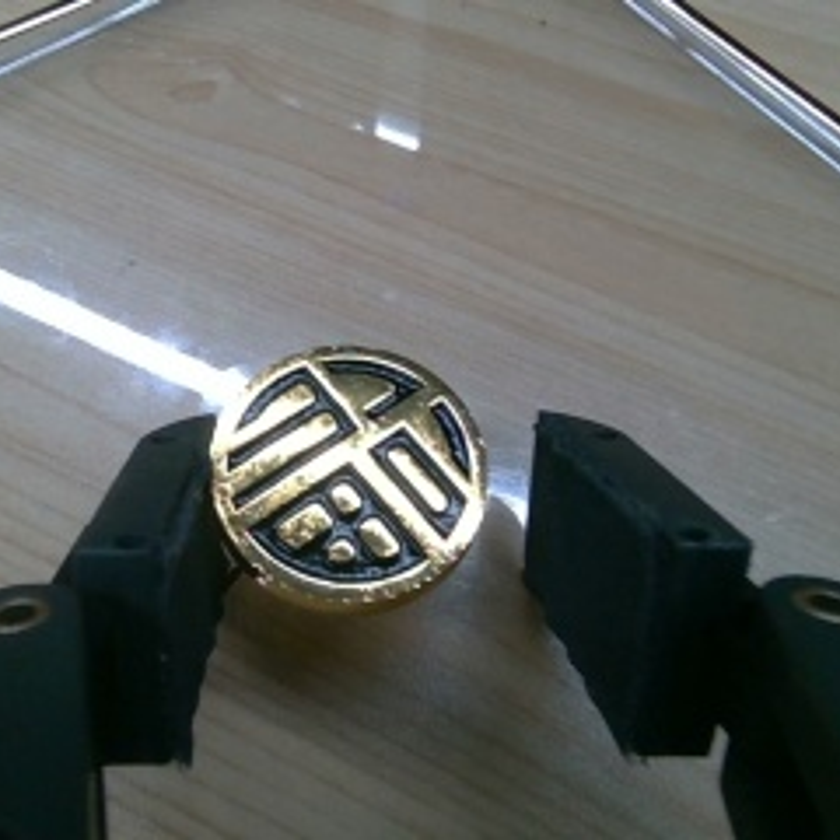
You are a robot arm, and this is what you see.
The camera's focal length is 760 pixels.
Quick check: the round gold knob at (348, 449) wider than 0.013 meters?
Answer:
Yes.
